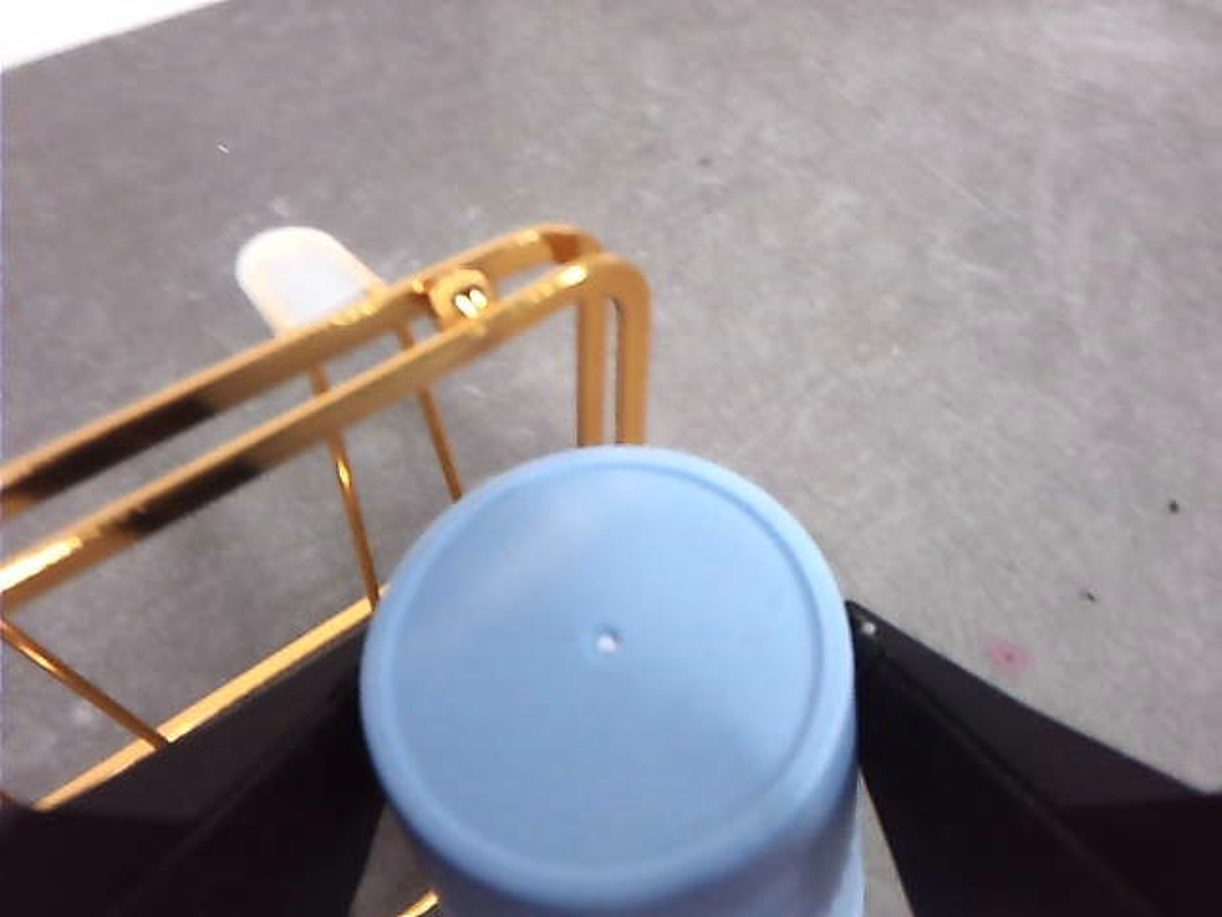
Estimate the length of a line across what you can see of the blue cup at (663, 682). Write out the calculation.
Real size ~ 5.3 cm
Opposite edges: (361, 682), (850, 682)
Size in the image = 850 - 361 = 489 px
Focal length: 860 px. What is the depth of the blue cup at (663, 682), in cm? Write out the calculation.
Depth = focal length * real size / size in the image = 860 * 5.3 / 489 = 9.3 cm
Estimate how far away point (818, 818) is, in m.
0.088
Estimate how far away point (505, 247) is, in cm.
15.2
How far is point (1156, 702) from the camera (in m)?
0.261
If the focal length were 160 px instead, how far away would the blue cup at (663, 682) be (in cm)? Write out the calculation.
Depth = focal length * real size / size in the image = 160 * 5.3 / 489 = 1.7 cm
